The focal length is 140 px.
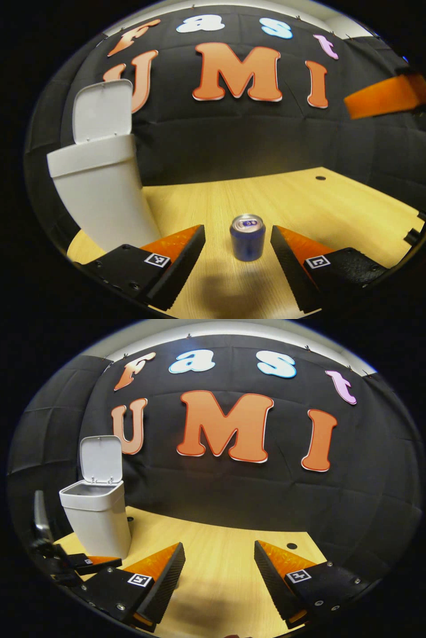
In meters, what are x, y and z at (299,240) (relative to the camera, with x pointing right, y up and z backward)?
(0.070, -0.081, -0.087)

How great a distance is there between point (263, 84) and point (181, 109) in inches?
13.85

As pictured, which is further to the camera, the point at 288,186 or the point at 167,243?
the point at 288,186

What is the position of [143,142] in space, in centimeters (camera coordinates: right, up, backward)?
(-30.7, 8.7, -56.9)

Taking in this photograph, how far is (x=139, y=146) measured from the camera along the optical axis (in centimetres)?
57.5

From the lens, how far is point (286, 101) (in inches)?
20.68

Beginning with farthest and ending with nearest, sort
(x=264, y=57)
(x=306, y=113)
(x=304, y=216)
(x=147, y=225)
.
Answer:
1. (x=306, y=113)
2. (x=264, y=57)
3. (x=304, y=216)
4. (x=147, y=225)

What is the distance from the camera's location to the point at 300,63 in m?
0.434

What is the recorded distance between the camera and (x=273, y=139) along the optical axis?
59.3 centimetres

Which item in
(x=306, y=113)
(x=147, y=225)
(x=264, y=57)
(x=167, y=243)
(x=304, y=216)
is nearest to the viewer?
(x=167, y=243)

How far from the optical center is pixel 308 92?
1.621 ft

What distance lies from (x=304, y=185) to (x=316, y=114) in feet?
1.333

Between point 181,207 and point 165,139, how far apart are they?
1.026 ft

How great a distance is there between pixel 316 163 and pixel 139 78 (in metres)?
1.035

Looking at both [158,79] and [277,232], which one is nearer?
[277,232]

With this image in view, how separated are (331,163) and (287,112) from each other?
51.3 cm

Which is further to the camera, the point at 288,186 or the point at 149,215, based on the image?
the point at 288,186

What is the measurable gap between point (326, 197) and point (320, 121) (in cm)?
45.0

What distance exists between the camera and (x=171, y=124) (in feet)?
1.798

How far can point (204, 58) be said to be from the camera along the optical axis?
0.442 meters

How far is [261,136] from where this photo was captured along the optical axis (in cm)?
58.6

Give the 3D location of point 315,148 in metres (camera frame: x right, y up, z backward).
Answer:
(0.547, 0.072, -0.619)

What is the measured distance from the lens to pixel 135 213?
0.250 m
